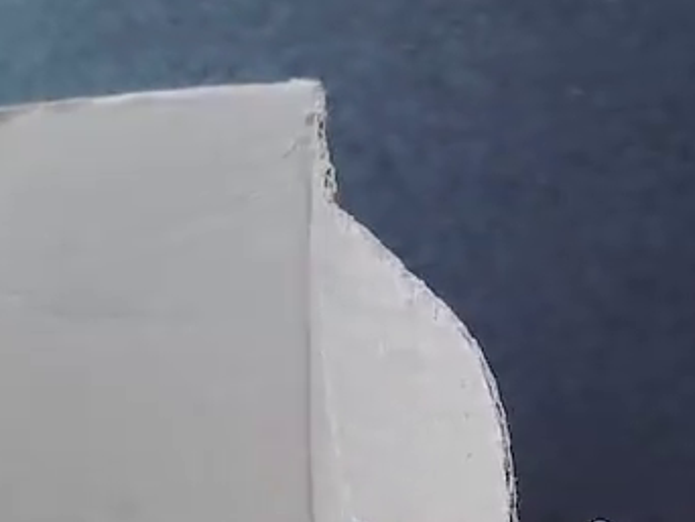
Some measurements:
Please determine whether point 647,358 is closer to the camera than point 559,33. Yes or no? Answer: yes
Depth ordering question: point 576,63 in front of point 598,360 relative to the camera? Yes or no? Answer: no
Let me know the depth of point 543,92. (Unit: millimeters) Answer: 335 mm
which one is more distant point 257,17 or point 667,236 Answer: point 257,17
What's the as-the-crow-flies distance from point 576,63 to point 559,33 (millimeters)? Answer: 14 mm
